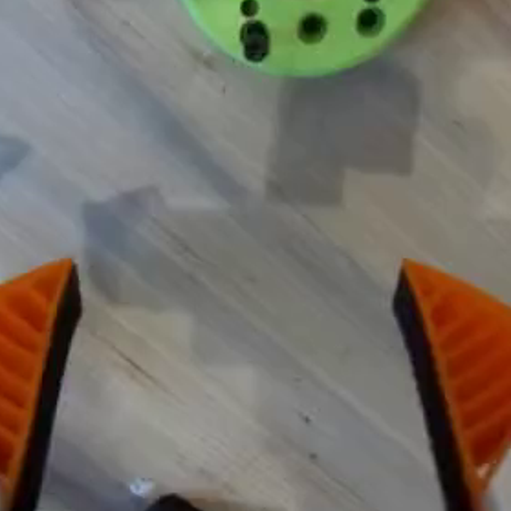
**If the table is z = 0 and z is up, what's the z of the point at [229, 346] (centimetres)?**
0.0

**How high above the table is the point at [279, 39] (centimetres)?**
1.9

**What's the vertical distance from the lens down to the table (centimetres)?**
25.9

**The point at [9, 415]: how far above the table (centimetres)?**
18.3

